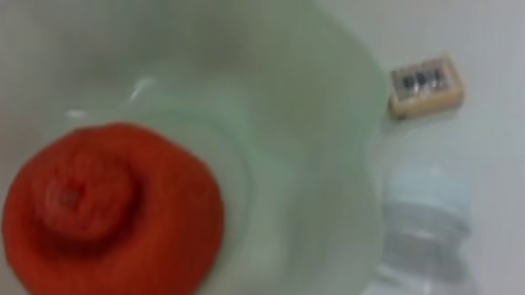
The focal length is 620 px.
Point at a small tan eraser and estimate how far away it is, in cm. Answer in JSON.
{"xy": [425, 88], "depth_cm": 27.7}
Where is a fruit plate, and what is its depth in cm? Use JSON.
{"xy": [206, 47], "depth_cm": 30.8}
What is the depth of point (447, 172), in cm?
26.8
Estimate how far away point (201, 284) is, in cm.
26.1
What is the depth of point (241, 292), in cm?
25.8
